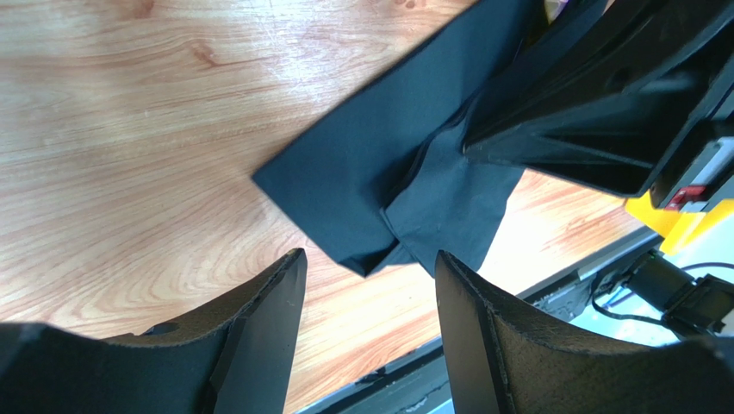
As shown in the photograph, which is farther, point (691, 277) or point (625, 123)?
point (691, 277)

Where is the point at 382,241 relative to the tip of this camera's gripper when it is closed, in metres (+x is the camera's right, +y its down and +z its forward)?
(0.007, -0.001, 0.057)

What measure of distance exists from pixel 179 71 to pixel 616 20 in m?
0.152

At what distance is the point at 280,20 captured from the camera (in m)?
0.118

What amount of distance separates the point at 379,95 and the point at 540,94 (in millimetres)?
69

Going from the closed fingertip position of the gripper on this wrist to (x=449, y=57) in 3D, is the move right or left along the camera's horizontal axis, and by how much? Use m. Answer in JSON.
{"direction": "right", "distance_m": 0.034}

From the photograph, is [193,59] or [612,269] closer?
[193,59]

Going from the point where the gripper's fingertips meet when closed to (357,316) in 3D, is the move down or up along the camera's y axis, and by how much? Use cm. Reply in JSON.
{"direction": "down", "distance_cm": 5.2}

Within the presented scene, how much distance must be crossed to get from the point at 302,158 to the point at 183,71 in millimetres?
53

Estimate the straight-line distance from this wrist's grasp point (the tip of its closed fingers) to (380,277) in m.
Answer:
0.086

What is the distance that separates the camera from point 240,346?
0.074 m

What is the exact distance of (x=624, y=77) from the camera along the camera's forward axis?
0.126 metres

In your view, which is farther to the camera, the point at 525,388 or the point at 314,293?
the point at 314,293

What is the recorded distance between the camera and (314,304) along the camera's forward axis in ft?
0.701

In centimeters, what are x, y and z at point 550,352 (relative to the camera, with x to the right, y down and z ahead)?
(2.5, 2.0, 5.3)

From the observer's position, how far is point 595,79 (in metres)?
0.135

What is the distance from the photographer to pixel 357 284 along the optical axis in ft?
0.735

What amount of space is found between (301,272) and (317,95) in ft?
0.219

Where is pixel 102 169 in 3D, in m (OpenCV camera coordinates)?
(-0.085, -0.013, 0.116)

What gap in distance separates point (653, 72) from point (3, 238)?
20.6 centimetres

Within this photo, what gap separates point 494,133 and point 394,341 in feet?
0.626

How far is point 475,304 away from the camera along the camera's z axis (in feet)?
0.295

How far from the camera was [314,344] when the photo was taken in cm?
23.8

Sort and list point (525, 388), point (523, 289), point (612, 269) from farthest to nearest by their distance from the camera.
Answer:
point (612, 269) → point (523, 289) → point (525, 388)

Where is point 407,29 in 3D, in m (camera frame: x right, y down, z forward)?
(0.013, -0.070, 0.143)

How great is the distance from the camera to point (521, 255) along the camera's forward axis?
0.326 m

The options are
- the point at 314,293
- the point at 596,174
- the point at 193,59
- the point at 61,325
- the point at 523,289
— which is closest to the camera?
the point at 193,59
